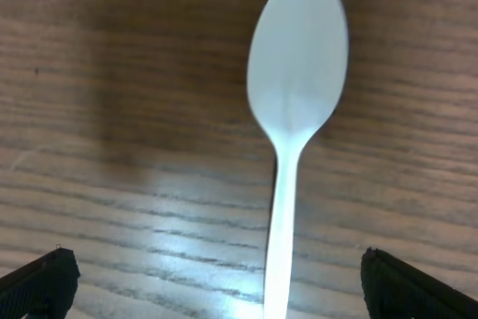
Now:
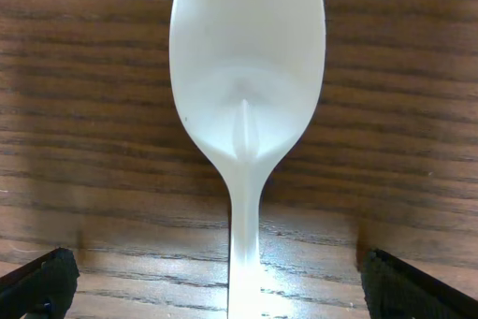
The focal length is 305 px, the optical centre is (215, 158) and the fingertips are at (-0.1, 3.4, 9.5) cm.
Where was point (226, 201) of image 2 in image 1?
[271, 165]
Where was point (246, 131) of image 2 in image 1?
[292, 113]
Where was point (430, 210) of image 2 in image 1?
[411, 177]
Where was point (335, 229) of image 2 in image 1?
[346, 188]
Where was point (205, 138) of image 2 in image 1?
[263, 114]
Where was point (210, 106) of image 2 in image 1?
[269, 92]
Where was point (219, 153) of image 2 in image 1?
[272, 128]
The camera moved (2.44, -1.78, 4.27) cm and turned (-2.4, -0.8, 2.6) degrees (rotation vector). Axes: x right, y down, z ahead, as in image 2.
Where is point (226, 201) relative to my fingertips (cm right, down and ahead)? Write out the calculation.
Match in image 1: (271, 165)
Lens distortion: small
With the camera's turn undone = (271, 165) rotated by (2.4, 0.8, -2.6) degrees = (275, 150)
Shift in y = 150 - 201 = -51 px
Pixels from centre = 150 - 158 = -8 px
Depth = (focal length · move down - pixels from centre · move ahead) / shift = (305 · (-1.78) - (-8) · 4.27) / (-51) = (-542.9 - (-34.16)) / (-51) = -508.74 / (-51) = 10.0 cm
Right of the camera = (x - centre x) · depth / focal length = (226 - 215) · 10.0 / 305 = 0.4 cm
Down from the camera = (y - centre y) · depth / focal length = (201 - 158) · 10.0 / 305 = 1.4 cm
Offset = (right, down, depth) - fingertips = (0.4, 1.4, 10.0) - (-0.1, 3.4, 9.5) = (0.5, -2.0, 0.5) cm
Would the fingertips close on that exact spot? maybe
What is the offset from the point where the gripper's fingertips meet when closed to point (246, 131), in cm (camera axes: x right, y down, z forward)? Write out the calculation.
Match in image 1: (292, 113)
Lens distortion: small
With the camera's turn undone = (292, 113) rotated by (2.4, 0.8, -2.6) degrees = (295, 96)
Shift in x = 295 - 246 = 49 px
Pixels from centre = 295 - 215 = 80 px
Depth = (focal length · move right - pixels from centre · move ahead) / shift = (305 · 2.44 - 80 · 4.27) / 49 = (744.2 - 341.6) / 49 = 402.6 / 49 = 8.2 cm
Right of the camera = (x - centre x) · depth / focal length = (246 - 215) · 8.2 / 305 = 0.8 cm
Down from the camera = (y - centre y) · depth / focal length = (131 - 158) · 8.2 / 305 = -0.7 cm
Offset = (right, down, depth) - fingertips = (0.8, -0.7, 8.2) - (-0.1, 3.4, 9.5) = (0.9, -4.1, -1.3) cm
Would the fingertips close on that exact spot? no
